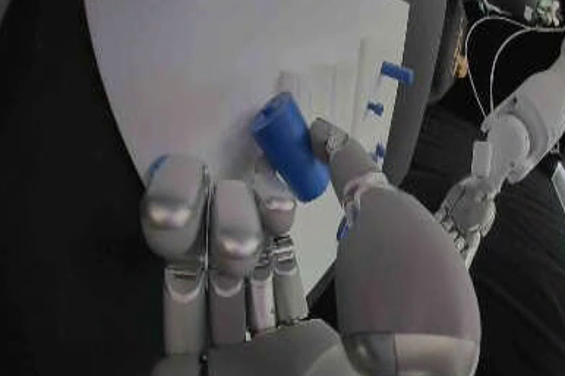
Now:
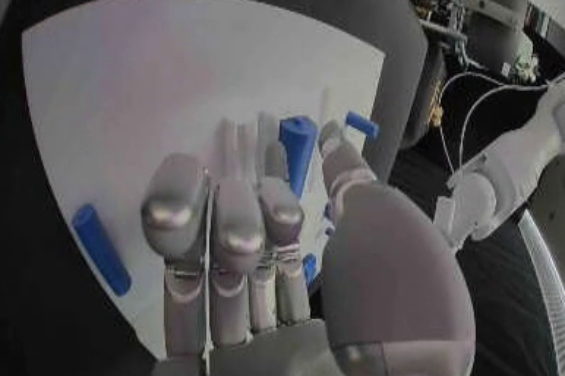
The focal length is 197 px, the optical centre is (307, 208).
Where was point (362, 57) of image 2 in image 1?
[388, 9]
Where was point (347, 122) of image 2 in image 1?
[382, 72]
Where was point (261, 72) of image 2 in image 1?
[307, 26]
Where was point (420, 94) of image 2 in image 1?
[444, 43]
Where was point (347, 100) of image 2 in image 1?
[380, 50]
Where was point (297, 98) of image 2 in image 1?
[339, 50]
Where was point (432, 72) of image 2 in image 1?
[453, 21]
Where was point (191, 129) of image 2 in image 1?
[252, 80]
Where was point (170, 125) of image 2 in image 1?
[234, 76]
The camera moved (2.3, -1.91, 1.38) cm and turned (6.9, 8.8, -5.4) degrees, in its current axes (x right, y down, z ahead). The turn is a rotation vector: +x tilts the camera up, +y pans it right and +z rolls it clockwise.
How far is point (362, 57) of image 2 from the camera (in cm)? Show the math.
In image 1: (388, 9)
Lens distortion: too large to triangulate
Depth ≈ 21.9 cm
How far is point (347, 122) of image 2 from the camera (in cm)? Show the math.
In image 1: (382, 72)
Lens distortion: too large to triangulate
Depth ≈ 24.1 cm
